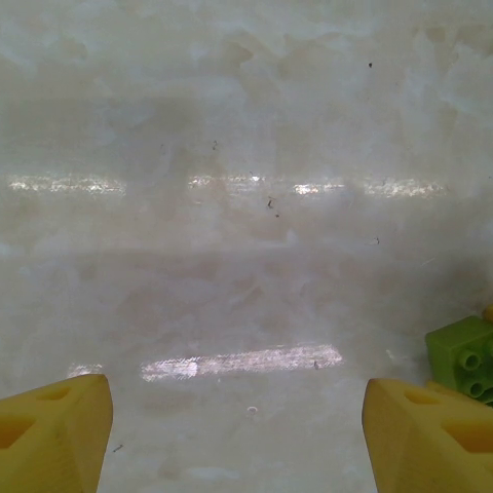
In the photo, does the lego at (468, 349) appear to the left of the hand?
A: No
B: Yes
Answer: A
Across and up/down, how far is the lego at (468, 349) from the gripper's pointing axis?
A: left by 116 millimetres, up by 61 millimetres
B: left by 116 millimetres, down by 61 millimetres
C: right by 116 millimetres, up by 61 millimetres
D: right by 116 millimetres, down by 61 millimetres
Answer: D
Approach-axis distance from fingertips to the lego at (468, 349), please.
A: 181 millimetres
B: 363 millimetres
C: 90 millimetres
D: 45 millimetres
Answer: C
